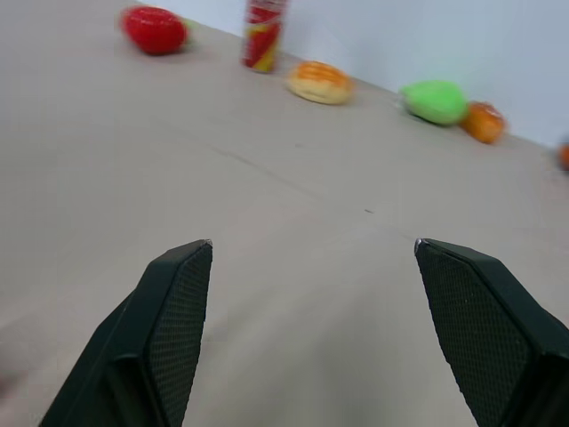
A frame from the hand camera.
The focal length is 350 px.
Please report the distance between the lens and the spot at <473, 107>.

51.4 centimeters

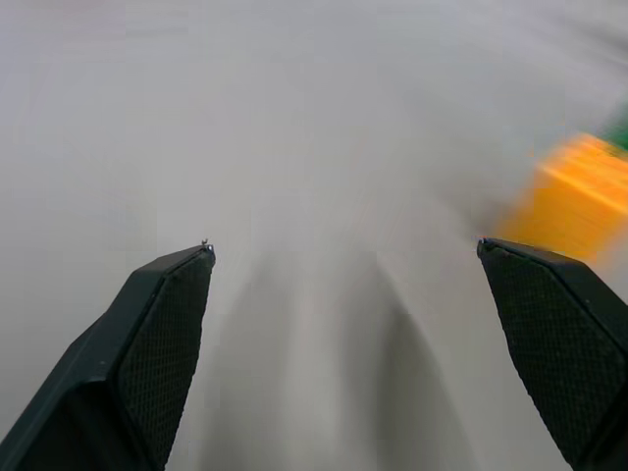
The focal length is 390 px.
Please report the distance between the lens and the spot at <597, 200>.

12.5 centimeters

